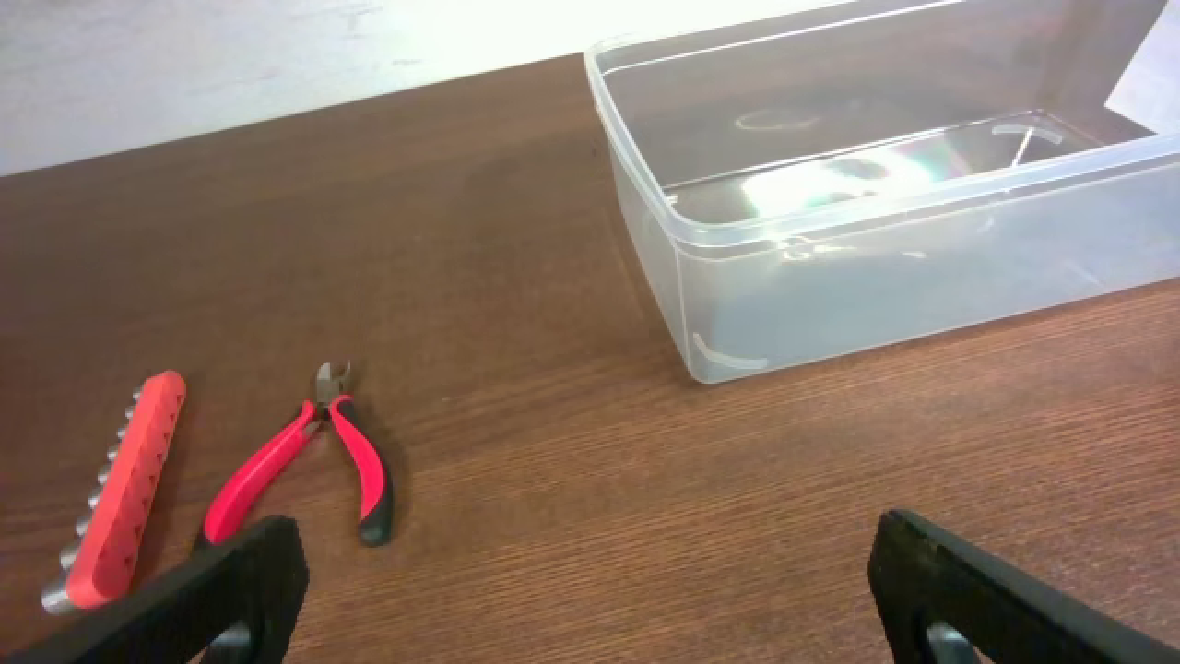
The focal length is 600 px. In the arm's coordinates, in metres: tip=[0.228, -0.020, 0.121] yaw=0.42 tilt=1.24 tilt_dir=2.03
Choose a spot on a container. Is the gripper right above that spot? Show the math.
Container: at (895, 159)
Spot straight below the gripper: below the image
Offset right in the image ~ 0.182 m
Offset up in the image ~ 0.310 m
Image right, in the arm's axes = (cos(yaw), sin(yaw)) = (cos(0.42), sin(0.42)) = (0.913, 0.408)
Image up, in the arm's axes = (-sin(yaw), cos(yaw)) = (-0.408, 0.913)
Move = offset right * image right + offset up * image up = 0.182 * (0.913, 0.408) + 0.310 * (-0.408, 0.913) = (0.040, 0.357) m
New position = tip + move = (0.228, -0.020) + (0.040, 0.357) = (0.268, 0.337) m
Distance to move = sqrt(0.040**2 + 0.357**2) = 0.359 m
Lined up (within 0.02 m)? 0.359 >= 0.02, so no
